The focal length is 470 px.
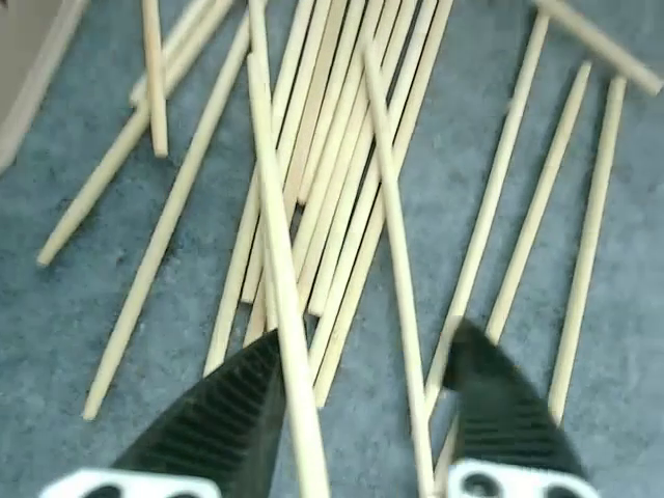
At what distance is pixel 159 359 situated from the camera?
17.0 cm

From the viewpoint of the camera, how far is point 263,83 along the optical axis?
18.6 centimetres

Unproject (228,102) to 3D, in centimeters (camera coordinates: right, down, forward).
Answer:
(-4.6, -5.9, 18.8)

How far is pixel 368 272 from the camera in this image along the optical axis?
0.180 m

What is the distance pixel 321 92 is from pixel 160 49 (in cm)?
6.5

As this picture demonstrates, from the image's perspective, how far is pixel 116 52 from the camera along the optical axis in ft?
0.607

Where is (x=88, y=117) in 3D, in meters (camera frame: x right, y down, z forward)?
(-0.098, -0.051, 0.180)

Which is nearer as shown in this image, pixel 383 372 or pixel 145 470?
pixel 145 470

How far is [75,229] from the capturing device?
0.572 ft

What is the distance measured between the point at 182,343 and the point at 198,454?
0.309 feet

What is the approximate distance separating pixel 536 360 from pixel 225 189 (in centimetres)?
13.9

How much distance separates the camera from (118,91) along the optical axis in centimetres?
18.3

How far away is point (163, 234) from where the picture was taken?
0.175m

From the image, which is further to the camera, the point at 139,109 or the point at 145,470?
the point at 139,109

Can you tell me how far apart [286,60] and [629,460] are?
0.208 meters

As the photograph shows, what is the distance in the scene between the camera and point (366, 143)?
18.7 centimetres

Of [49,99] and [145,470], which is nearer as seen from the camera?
[145,470]

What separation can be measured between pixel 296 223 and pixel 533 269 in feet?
0.320

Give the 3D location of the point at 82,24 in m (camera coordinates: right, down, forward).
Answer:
(-0.103, -0.088, 0.184)

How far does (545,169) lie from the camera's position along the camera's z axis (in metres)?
0.197

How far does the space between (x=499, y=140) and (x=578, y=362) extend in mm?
95
